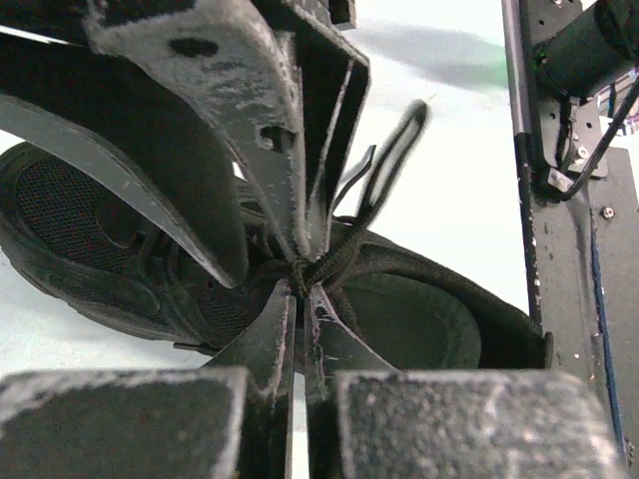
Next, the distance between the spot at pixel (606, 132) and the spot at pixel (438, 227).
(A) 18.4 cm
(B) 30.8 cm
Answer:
A
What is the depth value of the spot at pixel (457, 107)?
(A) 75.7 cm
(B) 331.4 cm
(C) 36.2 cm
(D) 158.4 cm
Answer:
C
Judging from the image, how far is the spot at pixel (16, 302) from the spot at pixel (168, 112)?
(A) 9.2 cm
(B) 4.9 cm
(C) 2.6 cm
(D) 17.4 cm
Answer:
D
